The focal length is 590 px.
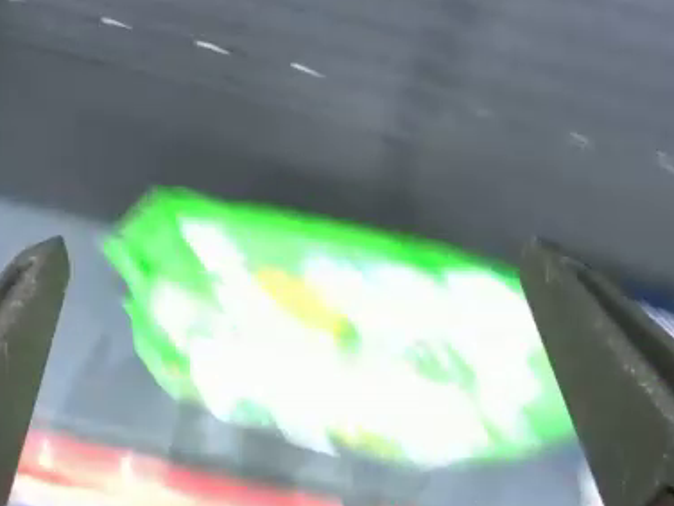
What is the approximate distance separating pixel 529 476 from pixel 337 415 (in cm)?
13.6

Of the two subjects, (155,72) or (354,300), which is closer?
(354,300)

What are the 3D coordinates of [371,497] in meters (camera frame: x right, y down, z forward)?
(0.017, 0.125, 0.303)

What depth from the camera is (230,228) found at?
25.7 centimetres

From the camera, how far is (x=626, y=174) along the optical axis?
47.1 cm

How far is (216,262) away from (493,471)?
0.19 meters

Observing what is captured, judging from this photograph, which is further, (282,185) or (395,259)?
(282,185)

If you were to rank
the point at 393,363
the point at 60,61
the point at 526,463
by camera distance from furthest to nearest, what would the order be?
the point at 60,61 → the point at 526,463 → the point at 393,363

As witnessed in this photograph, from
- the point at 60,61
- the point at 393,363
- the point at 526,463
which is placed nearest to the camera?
the point at 393,363

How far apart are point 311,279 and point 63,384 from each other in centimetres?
15.0

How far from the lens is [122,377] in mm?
305

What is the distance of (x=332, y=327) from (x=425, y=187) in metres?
0.23

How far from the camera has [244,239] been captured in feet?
0.84

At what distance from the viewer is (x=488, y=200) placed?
1.494 feet

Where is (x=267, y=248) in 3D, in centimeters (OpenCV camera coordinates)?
(-3.1, -0.2, 25.7)

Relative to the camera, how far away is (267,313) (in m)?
0.24

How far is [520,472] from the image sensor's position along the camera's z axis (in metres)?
0.33

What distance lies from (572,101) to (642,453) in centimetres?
38.2

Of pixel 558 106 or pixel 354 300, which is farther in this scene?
pixel 558 106

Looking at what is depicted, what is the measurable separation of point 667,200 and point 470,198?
0.15 meters

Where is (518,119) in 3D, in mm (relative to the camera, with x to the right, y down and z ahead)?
(125, -94, 445)

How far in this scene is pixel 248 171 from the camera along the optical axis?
1.374ft

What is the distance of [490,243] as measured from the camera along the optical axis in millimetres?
432
